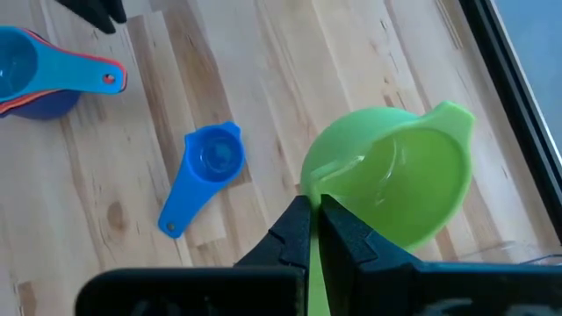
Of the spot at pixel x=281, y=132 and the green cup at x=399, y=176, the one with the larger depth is the spot at pixel x=281, y=132.
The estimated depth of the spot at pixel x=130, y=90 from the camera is 32.7 cm.
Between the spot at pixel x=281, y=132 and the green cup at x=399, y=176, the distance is 20.7 cm.
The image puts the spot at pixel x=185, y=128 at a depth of 32.5 cm.
